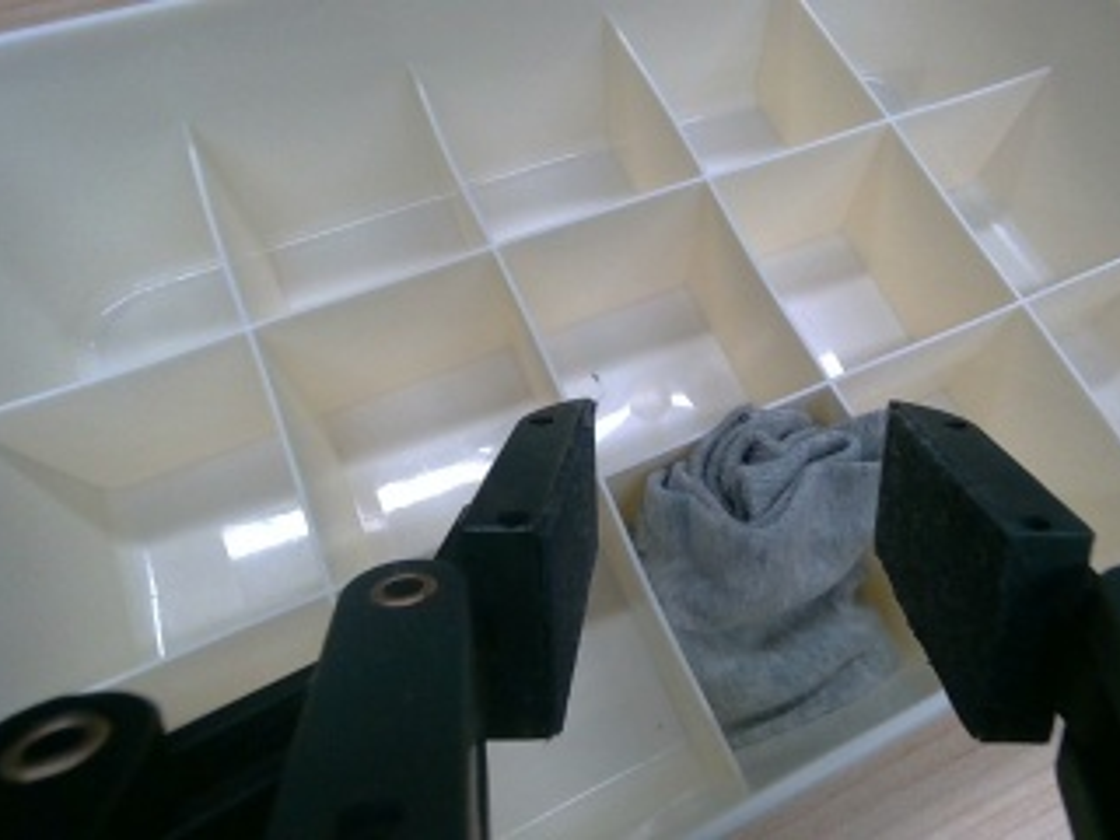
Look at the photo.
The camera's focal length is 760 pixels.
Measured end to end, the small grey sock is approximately 2.9 inches.
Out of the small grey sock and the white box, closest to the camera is the small grey sock.
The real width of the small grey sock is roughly 1.8 inches.
